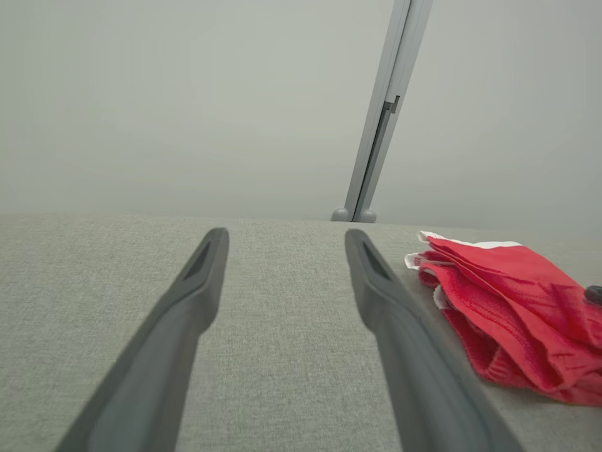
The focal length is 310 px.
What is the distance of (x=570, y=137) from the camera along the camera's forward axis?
0.703 metres

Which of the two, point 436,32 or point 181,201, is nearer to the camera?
point 436,32

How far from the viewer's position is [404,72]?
0.592 meters

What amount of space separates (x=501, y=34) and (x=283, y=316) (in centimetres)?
67.8

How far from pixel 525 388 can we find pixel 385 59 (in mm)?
561

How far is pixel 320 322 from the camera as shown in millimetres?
251

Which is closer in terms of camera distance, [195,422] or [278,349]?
[195,422]

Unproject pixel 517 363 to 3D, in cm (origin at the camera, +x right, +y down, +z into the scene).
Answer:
(14.2, 9.0, 20.2)

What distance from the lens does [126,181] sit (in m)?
0.629

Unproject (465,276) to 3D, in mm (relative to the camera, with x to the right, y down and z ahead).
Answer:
(141, 43, 264)

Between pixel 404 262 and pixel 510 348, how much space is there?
146 millimetres

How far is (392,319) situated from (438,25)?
664 millimetres

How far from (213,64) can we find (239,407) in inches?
21.56

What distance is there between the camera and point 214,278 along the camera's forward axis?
0.282 ft

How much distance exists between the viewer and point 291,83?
0.573 meters

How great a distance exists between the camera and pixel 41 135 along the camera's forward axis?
56.1 cm

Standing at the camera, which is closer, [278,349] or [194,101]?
[278,349]

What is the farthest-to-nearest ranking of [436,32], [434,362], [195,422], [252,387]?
[436,32]
[252,387]
[195,422]
[434,362]

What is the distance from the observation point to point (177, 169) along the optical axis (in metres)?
0.630

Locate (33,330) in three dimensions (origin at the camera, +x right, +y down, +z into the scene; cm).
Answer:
(-18.9, 7.4, 21.1)

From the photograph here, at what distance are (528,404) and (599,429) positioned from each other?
48mm

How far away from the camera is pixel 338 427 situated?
18.4cm

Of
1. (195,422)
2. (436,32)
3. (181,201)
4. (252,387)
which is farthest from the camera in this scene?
(181,201)
